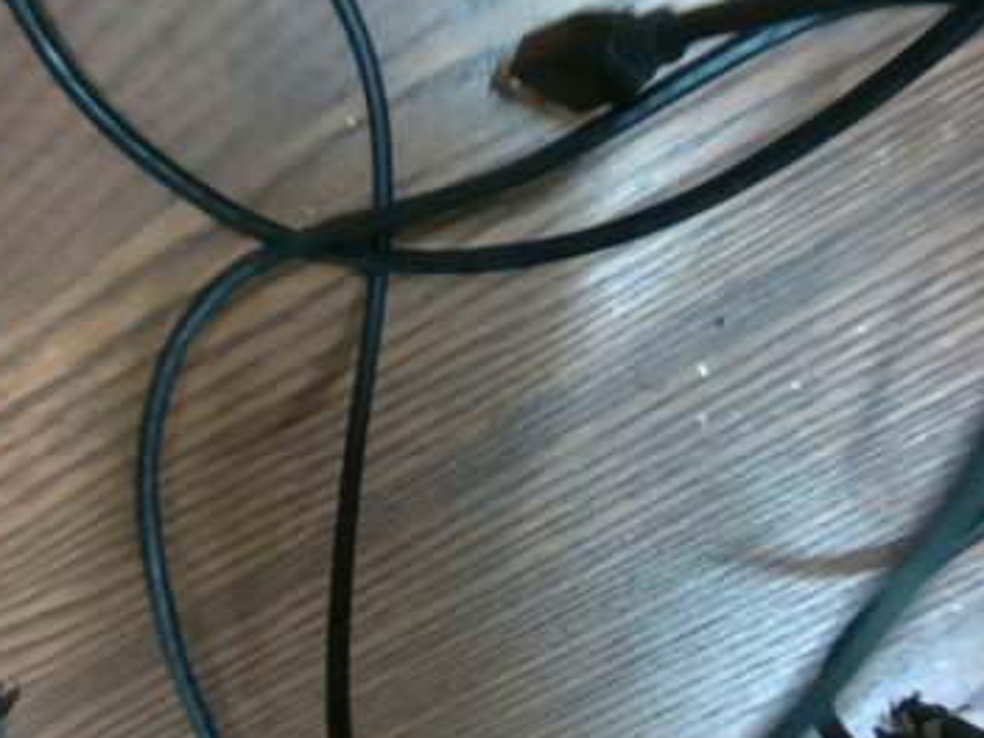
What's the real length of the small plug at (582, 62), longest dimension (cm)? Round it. Somewhere around 3cm.
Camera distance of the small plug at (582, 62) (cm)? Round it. Maybe 17cm.
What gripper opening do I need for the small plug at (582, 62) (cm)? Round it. 2cm or so.
